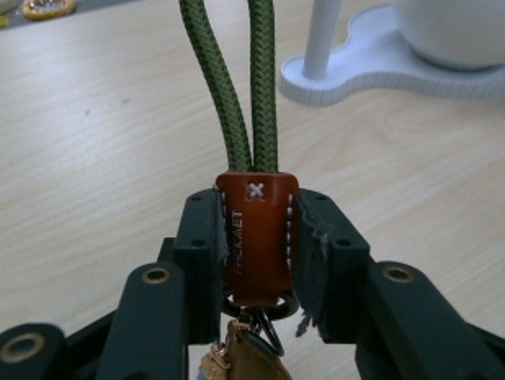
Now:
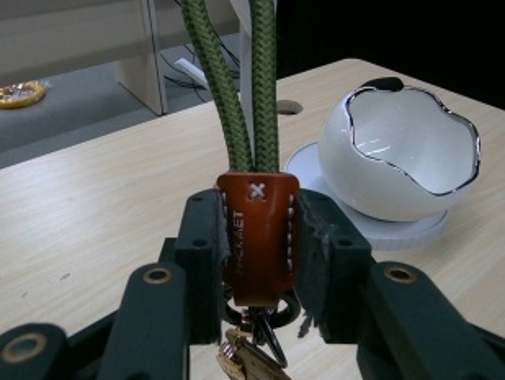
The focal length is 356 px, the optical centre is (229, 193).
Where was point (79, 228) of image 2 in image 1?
[138, 65]
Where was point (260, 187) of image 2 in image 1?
moved
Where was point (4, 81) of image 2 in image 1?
out of view
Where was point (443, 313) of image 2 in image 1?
on the gripper
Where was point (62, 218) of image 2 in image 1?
[121, 57]
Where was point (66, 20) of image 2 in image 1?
out of view
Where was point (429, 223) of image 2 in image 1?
out of view
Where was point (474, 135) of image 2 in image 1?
out of view
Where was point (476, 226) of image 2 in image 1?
out of view
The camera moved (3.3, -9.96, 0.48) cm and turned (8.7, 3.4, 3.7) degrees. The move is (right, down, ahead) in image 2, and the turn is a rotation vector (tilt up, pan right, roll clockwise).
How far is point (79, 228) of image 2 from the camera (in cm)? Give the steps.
Match in image 1: (138, 65)
Lens distortion: small
Corrected for the turn = (138, 65) rotated by (-8.7, -3.4, -3.7) degrees = (113, 128)
Shift in y = 128 - 228 = -100 px
Pixels from centre = 128 - 193 = -65 px
Depth = (focal length * move down - pixels from centre * move ahead) / shift = (356 * (-9.96) - (-65) * 0.48) / (-100) = (-3545.76 - (-31.2)) / (-100) = -3514.56 / (-100) = 35.1 cm
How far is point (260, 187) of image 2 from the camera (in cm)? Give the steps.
Match in image 1: it moved, so can't triangulate
Depth ≈ 10.0 cm
